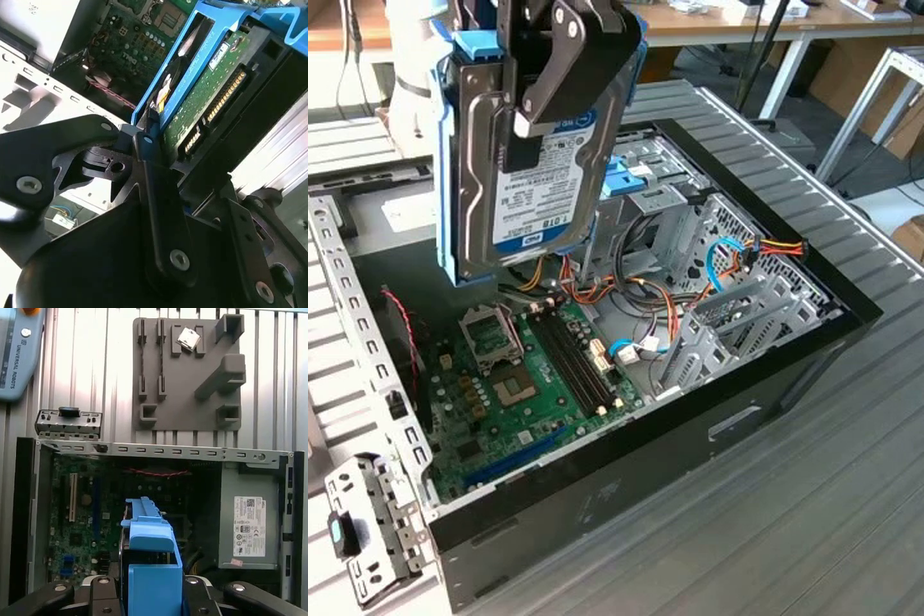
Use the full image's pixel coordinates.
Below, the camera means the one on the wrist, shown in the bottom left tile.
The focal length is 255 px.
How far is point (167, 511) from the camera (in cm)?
45.5
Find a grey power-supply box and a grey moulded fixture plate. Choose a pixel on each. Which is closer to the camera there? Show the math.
Grey power-supply box: pixel (248, 507), depth ≈ 32.8 cm
Grey moulded fixture plate: pixel (187, 372), depth ≈ 48.7 cm
Compare the depths: 32.8 < 48.7
Answer: grey power-supply box
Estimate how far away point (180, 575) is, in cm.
10.6
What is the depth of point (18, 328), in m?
0.450
